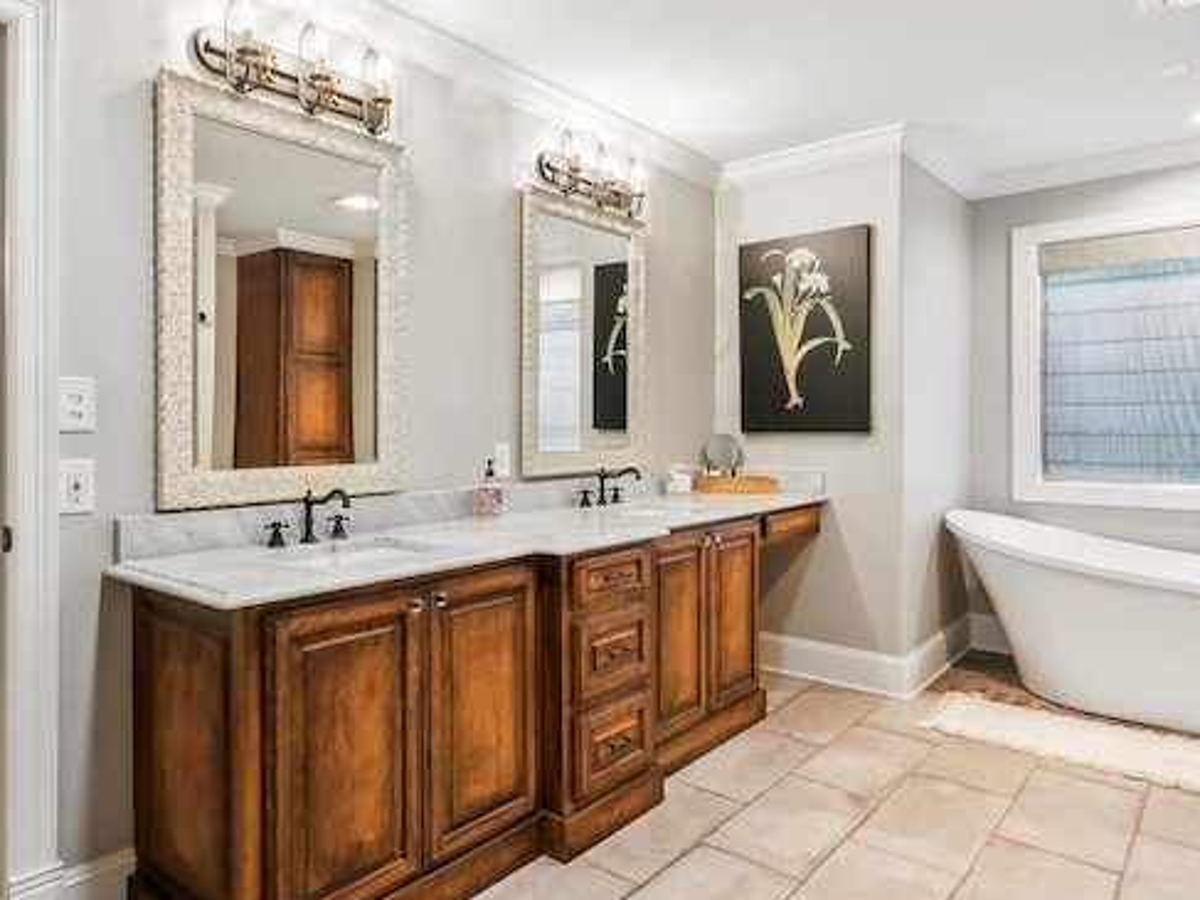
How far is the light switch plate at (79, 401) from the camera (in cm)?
200.2
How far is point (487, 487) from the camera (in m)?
2.99
